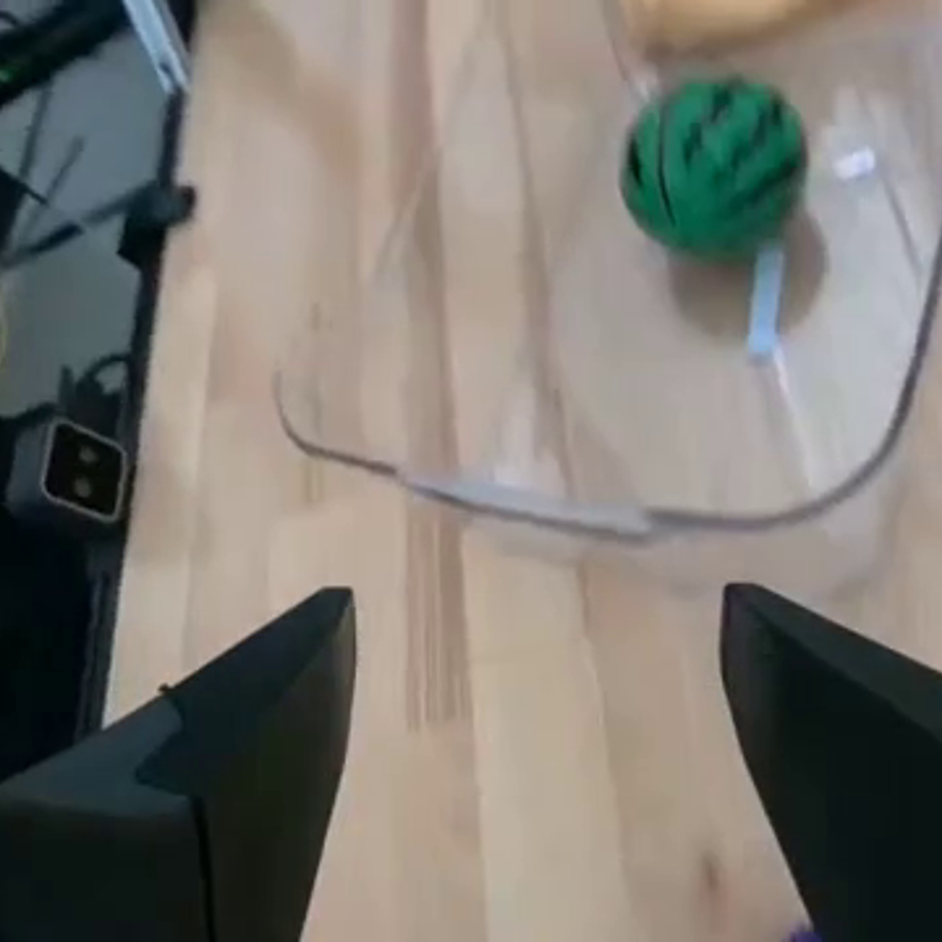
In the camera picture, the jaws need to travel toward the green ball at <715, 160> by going up.
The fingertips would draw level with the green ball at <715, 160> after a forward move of 198 mm.
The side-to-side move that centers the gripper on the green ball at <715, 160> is 74 mm to the right.
